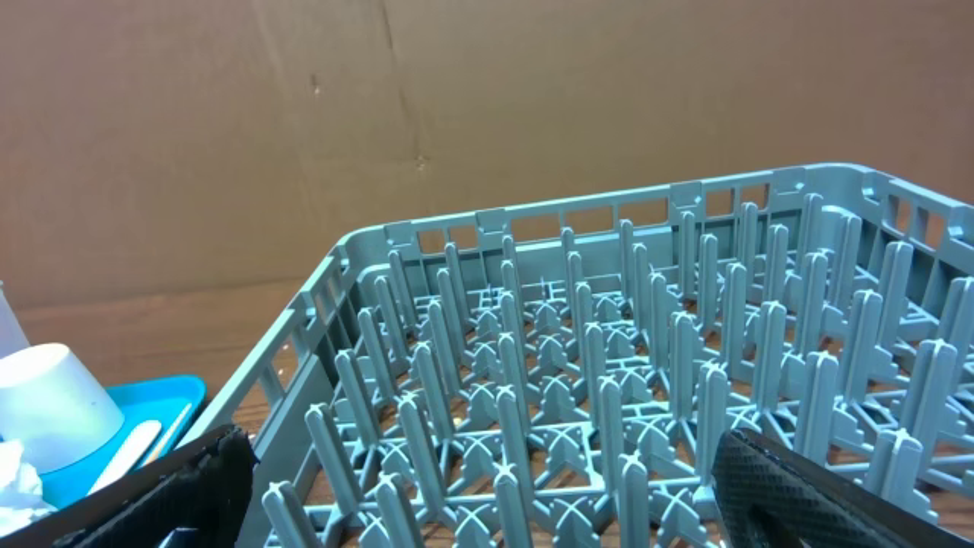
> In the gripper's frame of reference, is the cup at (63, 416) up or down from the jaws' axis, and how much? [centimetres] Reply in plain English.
You'd move 19.1 cm down.
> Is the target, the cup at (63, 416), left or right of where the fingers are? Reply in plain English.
Left, that's it.
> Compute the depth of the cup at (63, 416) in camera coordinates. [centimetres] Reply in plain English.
Approximately 38.4 cm.
